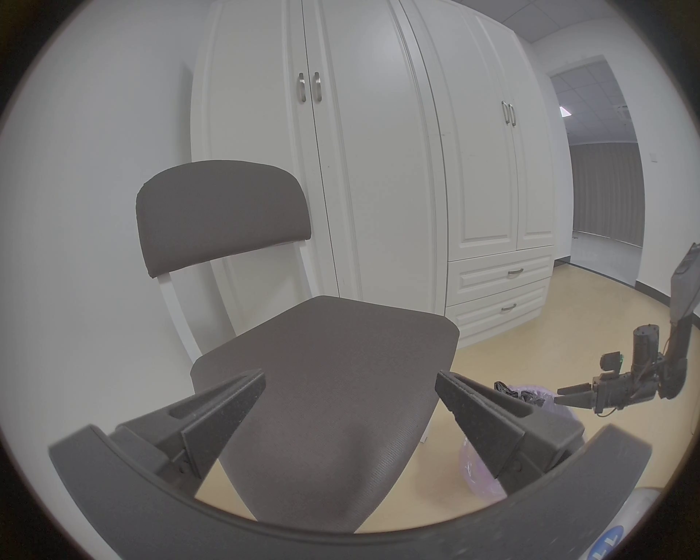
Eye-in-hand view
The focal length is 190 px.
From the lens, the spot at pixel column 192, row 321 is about 24.5 inches away.
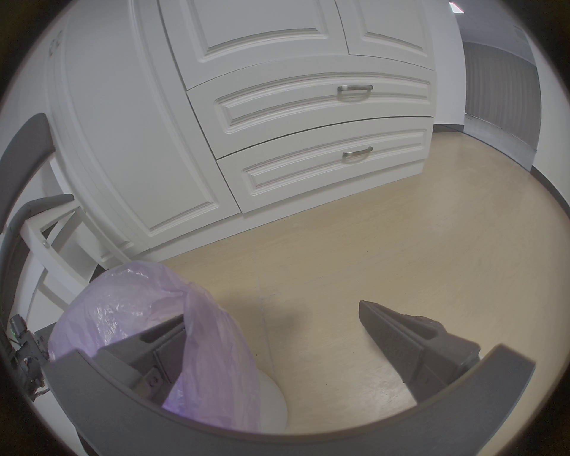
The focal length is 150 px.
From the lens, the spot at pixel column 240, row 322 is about 12.5 inches away.
